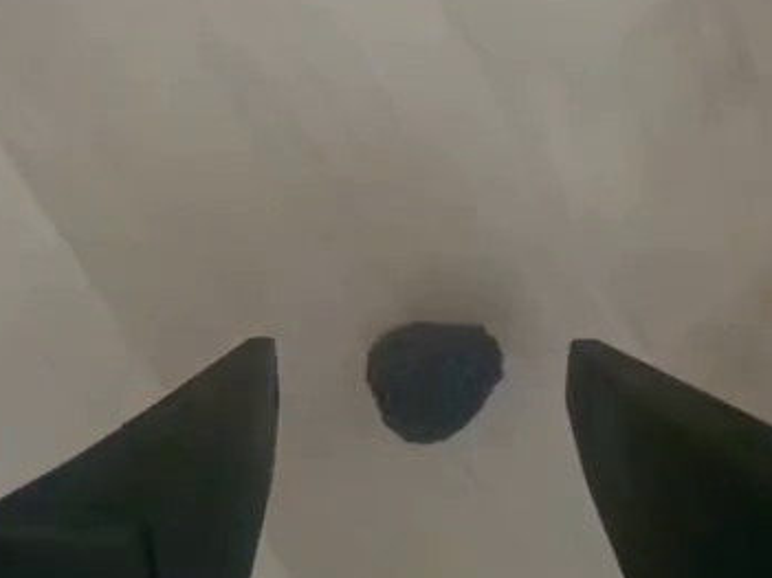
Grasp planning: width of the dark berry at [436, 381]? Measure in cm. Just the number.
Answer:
2.6
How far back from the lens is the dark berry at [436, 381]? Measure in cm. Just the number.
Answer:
14.2
